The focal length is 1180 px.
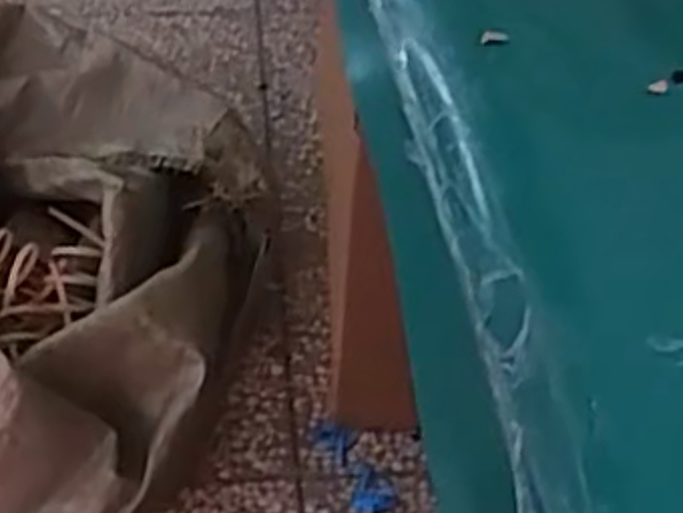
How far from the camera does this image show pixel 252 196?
1.35 meters

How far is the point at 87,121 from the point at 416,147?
1045mm

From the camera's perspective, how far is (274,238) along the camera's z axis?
53.02 inches

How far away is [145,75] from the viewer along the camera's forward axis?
1538 mm

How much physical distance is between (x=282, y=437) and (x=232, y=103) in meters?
0.49

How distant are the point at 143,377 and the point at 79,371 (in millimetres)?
63

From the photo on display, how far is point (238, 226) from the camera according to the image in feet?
4.42

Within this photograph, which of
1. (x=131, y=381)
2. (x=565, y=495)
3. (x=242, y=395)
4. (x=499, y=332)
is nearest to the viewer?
(x=565, y=495)

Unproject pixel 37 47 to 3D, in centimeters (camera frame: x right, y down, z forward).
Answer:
(-37.2, -25.5, 141.8)

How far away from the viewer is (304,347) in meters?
1.33

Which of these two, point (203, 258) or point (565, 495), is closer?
point (565, 495)

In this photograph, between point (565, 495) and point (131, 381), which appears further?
point (131, 381)

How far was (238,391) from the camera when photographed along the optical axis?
1.29 metres

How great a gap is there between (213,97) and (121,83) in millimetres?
128

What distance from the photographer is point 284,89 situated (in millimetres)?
1677

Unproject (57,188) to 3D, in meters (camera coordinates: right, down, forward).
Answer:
(-0.311, -0.074, 1.273)

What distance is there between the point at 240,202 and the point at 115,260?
179mm

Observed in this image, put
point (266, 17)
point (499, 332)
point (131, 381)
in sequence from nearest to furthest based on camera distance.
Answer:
1. point (499, 332)
2. point (131, 381)
3. point (266, 17)

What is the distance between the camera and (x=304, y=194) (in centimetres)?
156.7

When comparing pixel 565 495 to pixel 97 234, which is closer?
pixel 565 495

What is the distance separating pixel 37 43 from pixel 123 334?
1.525 ft

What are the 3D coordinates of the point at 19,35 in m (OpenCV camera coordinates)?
(-0.396, -0.271, 1.422)

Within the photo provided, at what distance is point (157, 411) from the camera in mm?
1166
